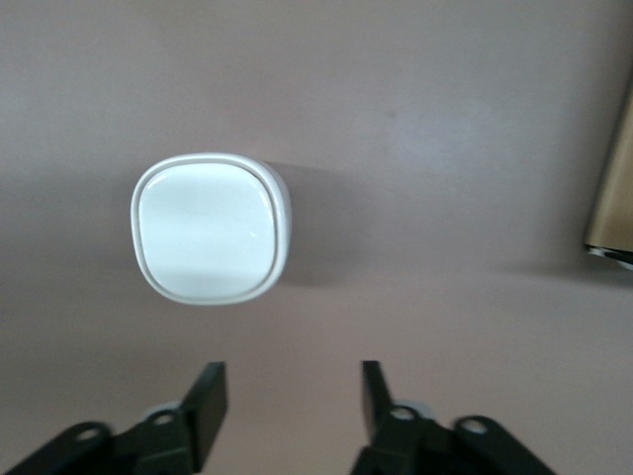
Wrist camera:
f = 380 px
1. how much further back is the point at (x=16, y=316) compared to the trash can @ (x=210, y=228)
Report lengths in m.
The difference in camera distance, the point at (x=16, y=316) minus the trash can @ (x=210, y=228), is 0.160 meters.
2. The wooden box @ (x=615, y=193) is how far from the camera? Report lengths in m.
The distance from the camera to the wooden box @ (x=615, y=193) is 0.423 meters.
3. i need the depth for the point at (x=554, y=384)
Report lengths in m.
The photo places the point at (x=554, y=384) at a depth of 0.497 meters.
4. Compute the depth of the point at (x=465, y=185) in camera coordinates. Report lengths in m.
The z-distance from the camera to the point at (x=465, y=185) is 0.442 meters.
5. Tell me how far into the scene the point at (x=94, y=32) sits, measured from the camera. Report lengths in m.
By my estimate, the point at (x=94, y=32) is 0.407 meters from the camera.
